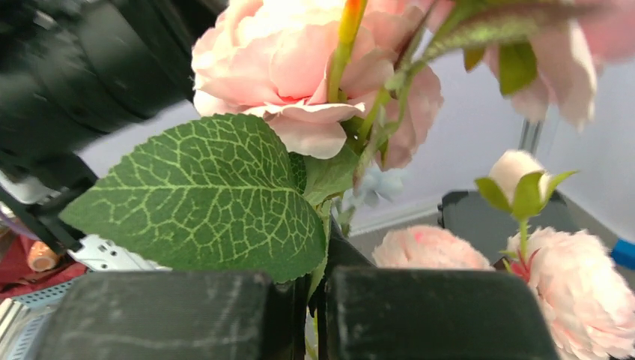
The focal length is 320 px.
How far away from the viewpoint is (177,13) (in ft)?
0.424

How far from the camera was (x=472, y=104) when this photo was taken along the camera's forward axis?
2.327 ft

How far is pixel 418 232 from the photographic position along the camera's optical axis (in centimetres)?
22.1

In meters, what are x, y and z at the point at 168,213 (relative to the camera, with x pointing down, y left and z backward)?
(0.006, 0.028, -0.061)

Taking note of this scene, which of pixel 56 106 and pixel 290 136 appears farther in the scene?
pixel 56 106

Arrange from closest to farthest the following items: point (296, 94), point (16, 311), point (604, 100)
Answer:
point (296, 94) → point (604, 100) → point (16, 311)

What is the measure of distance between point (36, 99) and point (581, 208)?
882 millimetres

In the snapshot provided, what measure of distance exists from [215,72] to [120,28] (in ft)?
0.258

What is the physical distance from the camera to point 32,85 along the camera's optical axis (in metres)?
0.143

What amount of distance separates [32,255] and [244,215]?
0.932 m

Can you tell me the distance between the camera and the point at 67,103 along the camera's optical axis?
0.149 m

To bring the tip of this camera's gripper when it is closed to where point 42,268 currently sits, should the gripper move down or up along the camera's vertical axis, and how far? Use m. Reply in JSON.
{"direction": "down", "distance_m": 0.176}

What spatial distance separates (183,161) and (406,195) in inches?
31.21

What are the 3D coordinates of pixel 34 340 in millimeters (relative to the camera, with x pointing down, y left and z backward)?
(331, 596, -671)

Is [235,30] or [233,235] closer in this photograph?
[233,235]

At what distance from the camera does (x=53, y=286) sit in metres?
0.706

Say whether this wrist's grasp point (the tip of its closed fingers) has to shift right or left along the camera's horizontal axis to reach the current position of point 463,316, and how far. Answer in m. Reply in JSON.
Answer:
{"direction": "right", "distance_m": 0.017}

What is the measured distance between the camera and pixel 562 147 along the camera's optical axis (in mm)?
712

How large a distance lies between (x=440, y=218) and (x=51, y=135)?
70.1 centimetres

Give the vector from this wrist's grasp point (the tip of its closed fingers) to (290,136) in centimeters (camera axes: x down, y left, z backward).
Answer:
(-2.9, 0.5, 6.0)

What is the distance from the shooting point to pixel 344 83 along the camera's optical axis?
9.1 cm

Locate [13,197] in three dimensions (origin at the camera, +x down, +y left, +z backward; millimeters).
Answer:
(18, 338, -354)

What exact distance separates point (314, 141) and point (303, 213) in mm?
21

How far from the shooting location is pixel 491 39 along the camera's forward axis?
79mm

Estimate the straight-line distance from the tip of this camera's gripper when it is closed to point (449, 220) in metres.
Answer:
0.515

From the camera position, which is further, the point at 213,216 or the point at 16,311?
the point at 16,311

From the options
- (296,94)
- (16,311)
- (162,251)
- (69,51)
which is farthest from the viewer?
(16,311)
